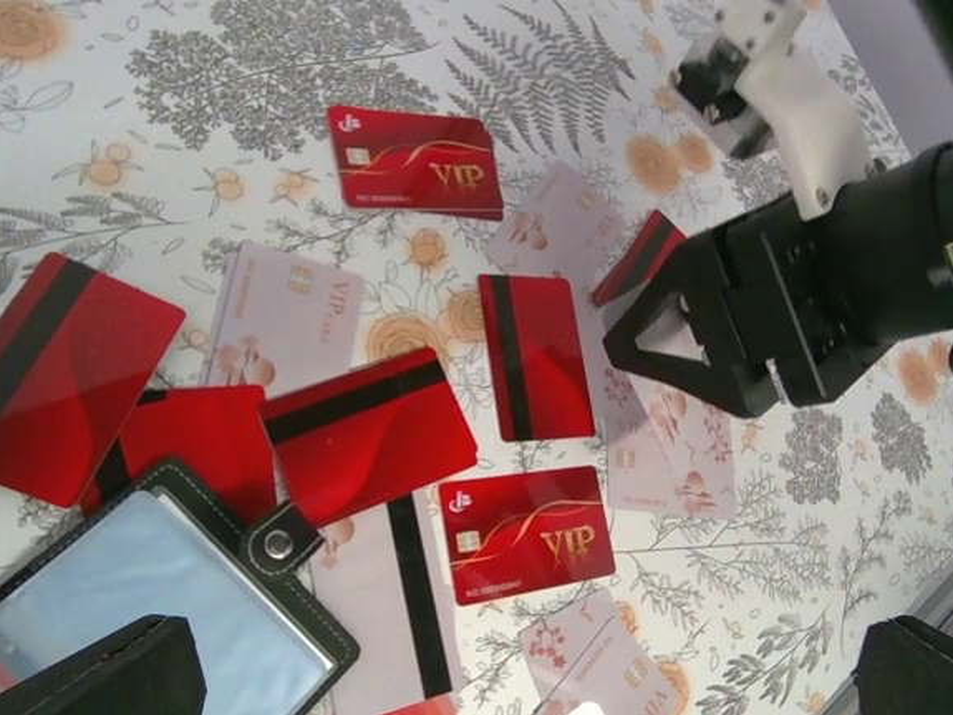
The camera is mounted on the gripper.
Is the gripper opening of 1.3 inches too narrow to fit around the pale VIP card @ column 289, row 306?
yes
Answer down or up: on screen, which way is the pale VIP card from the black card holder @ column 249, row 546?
up
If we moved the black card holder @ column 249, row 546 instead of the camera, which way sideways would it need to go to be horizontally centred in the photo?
right
